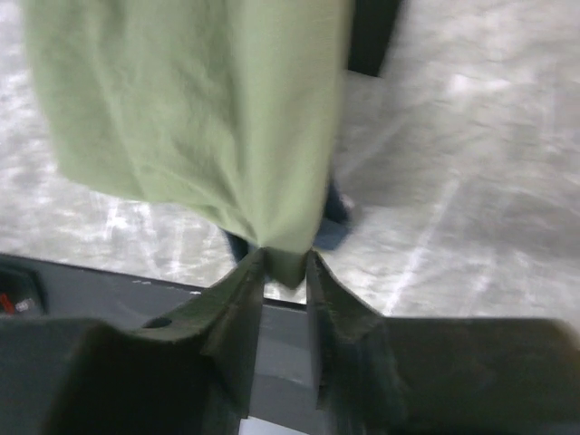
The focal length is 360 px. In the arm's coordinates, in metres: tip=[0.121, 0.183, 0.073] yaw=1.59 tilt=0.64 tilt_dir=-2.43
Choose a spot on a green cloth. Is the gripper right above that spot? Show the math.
Green cloth: pixel (200, 104)
Going straight down, the gripper lands at: (298, 247)
Error right in the image ≈ -0.074 m
Error up in the image ≈ 0.056 m
Image right, in the arm's axes = (cos(yaw), sin(yaw)) = (cos(1.59), sin(1.59)) = (-0.019, 1.000)
Image up, in the arm's axes = (-sin(yaw), cos(yaw)) = (-1.000, -0.019)
Move = error right · image right + error up · image up = -0.074 · (-0.019, 1.000) + 0.056 · (-1.000, -0.019) = (-0.055, -0.075) m
Target = tip + move = (0.121, 0.183) + (-0.055, -0.075) = (0.066, 0.108) m
Length of the move = √((-0.055)² + (-0.075)²) = 0.093 m
Lined up (within 0.02 m)? 0.093 ≥ 0.02, so no
